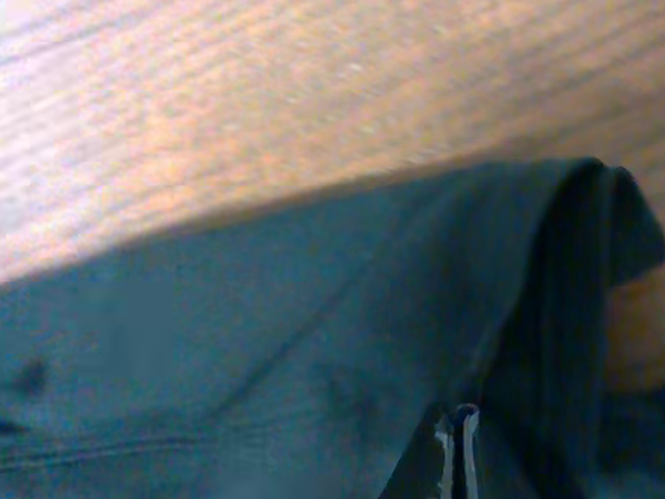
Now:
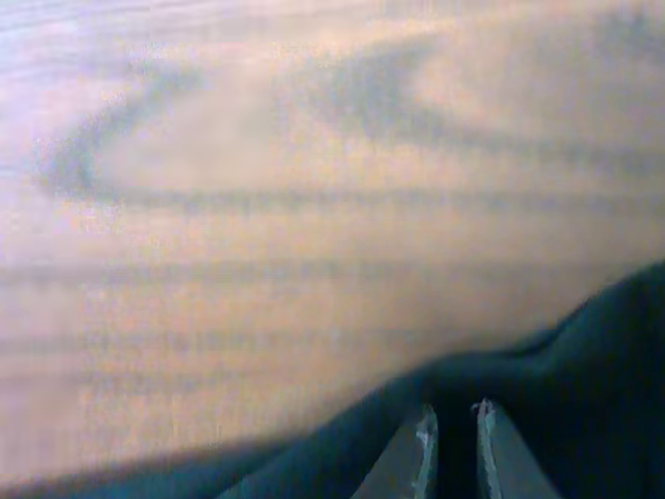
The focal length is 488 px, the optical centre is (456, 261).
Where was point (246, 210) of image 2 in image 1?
out of view
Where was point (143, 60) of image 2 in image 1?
out of view
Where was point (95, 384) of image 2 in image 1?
[83, 34]
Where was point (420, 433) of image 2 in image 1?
on the gripper
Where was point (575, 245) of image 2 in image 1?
out of view
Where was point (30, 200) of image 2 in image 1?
out of view
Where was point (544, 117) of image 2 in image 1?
out of view
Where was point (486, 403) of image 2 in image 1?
on the gripper
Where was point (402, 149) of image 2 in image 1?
out of view
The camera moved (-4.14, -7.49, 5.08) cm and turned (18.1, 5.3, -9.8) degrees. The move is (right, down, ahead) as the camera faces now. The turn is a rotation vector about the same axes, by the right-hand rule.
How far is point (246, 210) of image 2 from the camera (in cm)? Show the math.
In image 1: out of view, so can't triangulate
Depth: about 12.9 cm
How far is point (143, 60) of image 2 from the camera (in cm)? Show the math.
In image 1: out of view, so can't triangulate
Depth: about 15.9 cm
